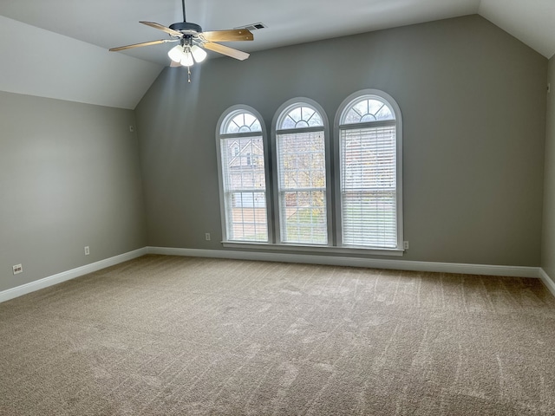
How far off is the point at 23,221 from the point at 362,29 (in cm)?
480

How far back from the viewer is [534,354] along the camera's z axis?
2633 millimetres

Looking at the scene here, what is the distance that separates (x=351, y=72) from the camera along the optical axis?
4.70 metres

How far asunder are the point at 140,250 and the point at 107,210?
3.11 feet

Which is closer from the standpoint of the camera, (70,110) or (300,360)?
(300,360)

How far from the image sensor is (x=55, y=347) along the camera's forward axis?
3.08m

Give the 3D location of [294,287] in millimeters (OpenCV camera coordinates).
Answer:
(200, 936, 4289)

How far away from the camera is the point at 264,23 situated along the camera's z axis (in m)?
4.16

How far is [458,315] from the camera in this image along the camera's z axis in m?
3.34

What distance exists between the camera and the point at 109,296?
4.28 m

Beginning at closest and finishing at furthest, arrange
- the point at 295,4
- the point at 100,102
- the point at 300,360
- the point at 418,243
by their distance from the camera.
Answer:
the point at 300,360, the point at 295,4, the point at 418,243, the point at 100,102

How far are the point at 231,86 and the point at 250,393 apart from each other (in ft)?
14.2

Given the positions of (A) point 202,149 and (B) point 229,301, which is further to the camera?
(A) point 202,149

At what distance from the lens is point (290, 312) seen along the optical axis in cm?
358

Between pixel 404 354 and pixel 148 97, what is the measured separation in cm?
536

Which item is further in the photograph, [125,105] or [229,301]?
[125,105]

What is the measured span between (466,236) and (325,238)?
1782 mm

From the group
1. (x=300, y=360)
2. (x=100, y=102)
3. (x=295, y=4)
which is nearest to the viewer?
(x=300, y=360)

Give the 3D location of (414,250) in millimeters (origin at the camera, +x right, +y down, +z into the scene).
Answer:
(1774, 543, 4691)

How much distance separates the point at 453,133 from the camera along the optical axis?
434 centimetres

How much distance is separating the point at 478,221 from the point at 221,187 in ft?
11.7

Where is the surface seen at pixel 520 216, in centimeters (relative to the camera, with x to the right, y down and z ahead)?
(280, 9, 418)

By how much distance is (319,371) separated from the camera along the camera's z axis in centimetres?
254
